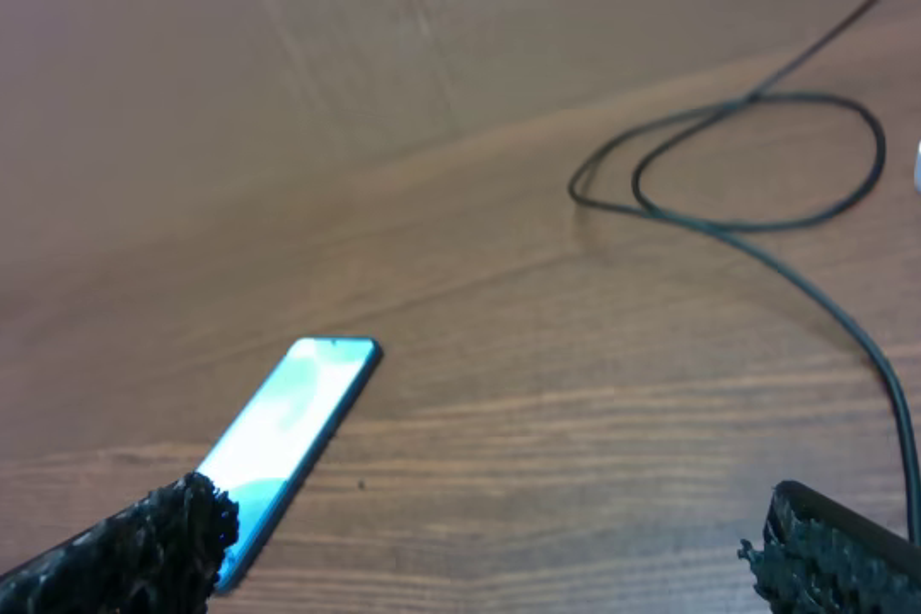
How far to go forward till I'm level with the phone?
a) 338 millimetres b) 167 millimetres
b

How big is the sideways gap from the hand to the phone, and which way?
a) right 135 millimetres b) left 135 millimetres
b

